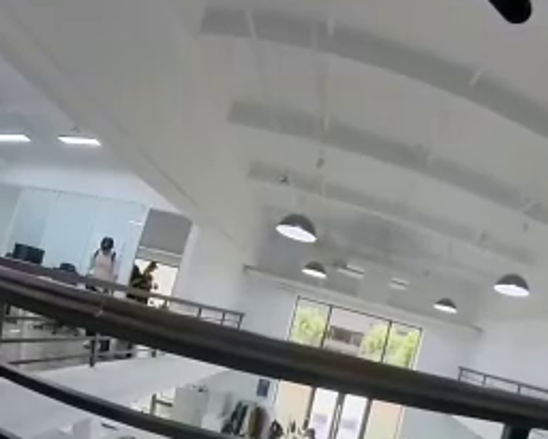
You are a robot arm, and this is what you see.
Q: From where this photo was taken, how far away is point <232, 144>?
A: Around 5.42m.
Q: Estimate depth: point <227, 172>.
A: Around 5.50m.
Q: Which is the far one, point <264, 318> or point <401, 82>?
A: Point <264, 318>.
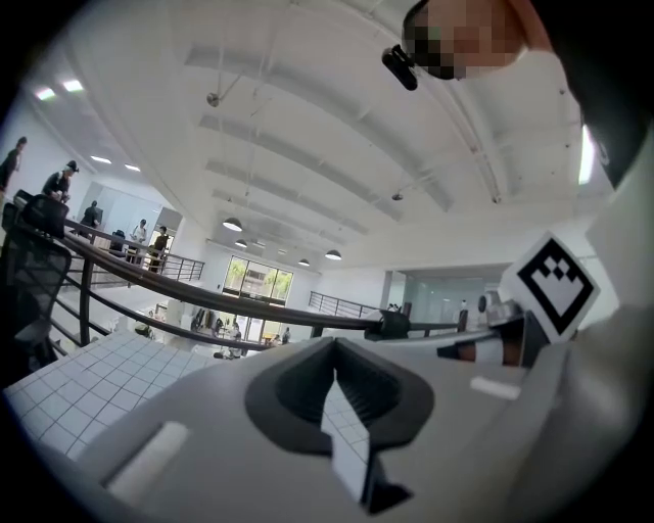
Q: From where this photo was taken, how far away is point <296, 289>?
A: Around 6.13m.
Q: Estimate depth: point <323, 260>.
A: Around 6.92m.
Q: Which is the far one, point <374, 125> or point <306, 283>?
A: Point <306, 283>.
